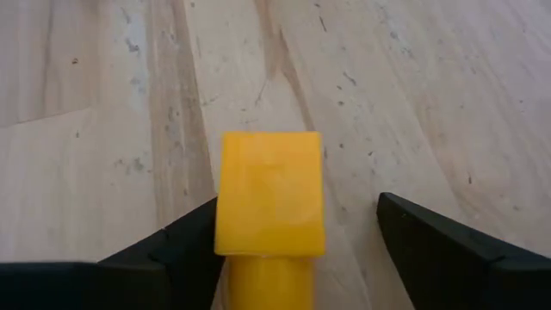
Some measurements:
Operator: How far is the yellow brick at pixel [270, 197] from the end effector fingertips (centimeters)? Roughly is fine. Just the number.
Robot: 3
